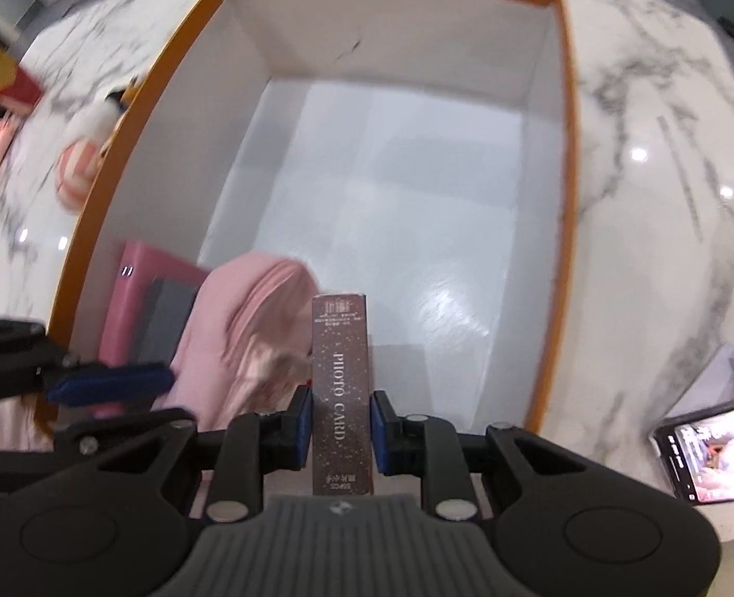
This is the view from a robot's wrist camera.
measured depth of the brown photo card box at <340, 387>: 13.0 centimeters.
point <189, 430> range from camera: 8.2 centimeters.
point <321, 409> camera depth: 12.7 centimeters.
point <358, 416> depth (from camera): 12.6 centimeters.
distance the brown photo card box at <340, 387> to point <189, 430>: 5.8 centimeters.
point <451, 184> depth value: 27.8 centimeters.
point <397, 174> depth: 28.4 centimeters.
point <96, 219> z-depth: 18.7 centimeters.
